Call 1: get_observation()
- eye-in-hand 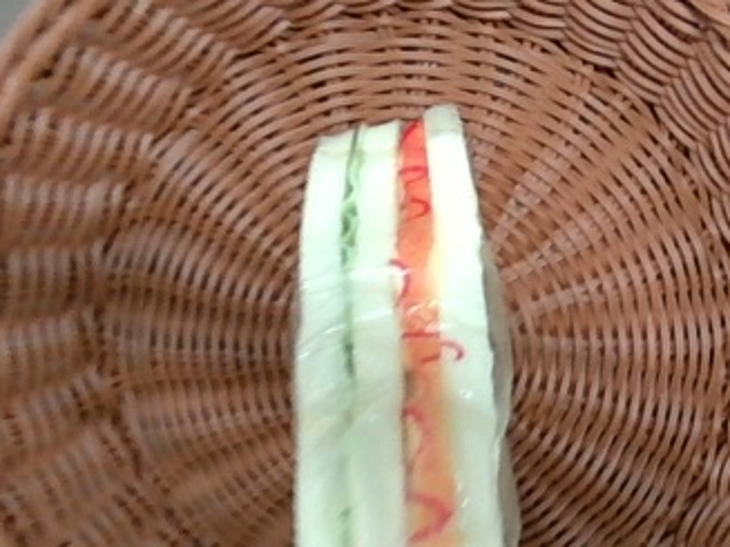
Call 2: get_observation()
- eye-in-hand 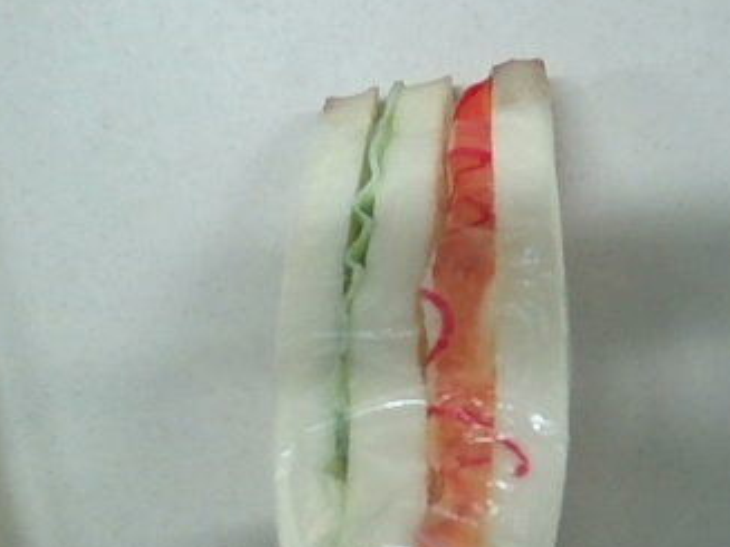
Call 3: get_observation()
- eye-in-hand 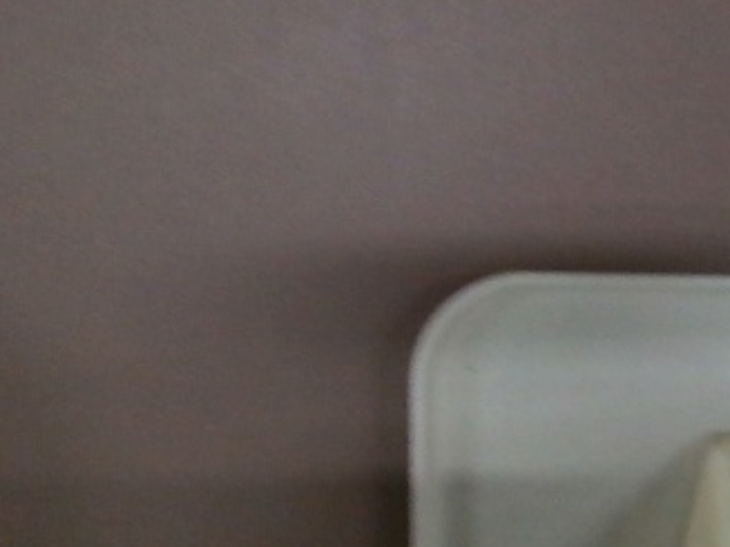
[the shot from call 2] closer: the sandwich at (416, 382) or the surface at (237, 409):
the sandwich at (416, 382)
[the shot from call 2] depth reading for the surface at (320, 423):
13.3 cm
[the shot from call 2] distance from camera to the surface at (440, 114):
16.5 cm
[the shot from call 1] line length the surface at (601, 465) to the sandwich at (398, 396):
11.4 cm
